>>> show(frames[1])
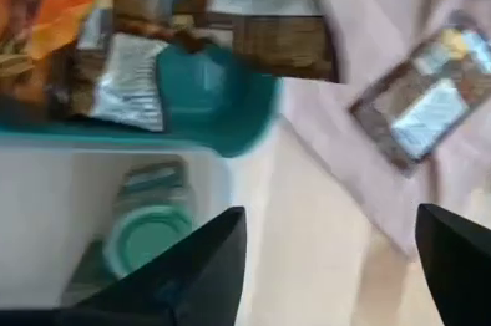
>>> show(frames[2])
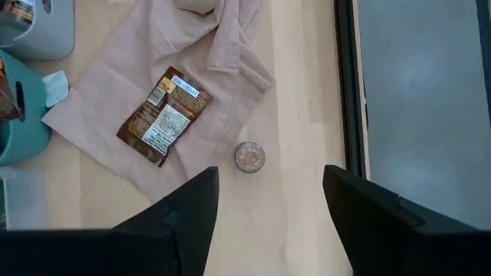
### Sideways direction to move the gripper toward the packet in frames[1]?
right

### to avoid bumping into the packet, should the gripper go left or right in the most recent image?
right

